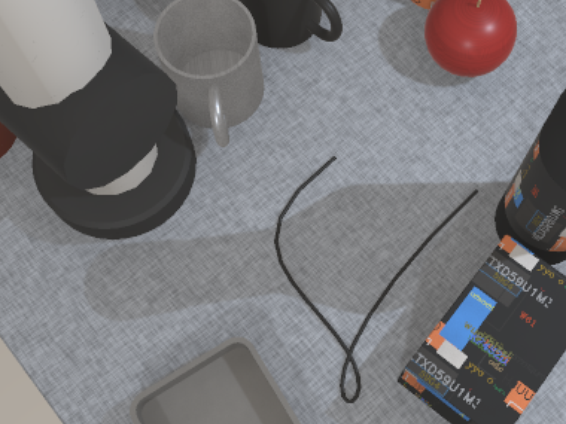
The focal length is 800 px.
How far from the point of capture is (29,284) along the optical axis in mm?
668

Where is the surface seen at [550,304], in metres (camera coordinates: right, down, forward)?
(0.195, 0.067, 0.571)

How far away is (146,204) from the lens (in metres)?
0.649

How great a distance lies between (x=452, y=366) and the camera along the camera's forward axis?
22.03 inches

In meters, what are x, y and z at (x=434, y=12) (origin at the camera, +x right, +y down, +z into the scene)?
(0.128, -0.170, 0.673)

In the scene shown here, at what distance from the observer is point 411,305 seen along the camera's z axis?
645 mm

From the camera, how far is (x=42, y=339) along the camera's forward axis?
65.1cm

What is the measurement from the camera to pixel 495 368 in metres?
0.558

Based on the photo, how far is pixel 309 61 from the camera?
2.384 ft

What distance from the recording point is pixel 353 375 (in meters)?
0.628

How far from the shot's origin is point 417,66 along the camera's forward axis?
0.720 metres
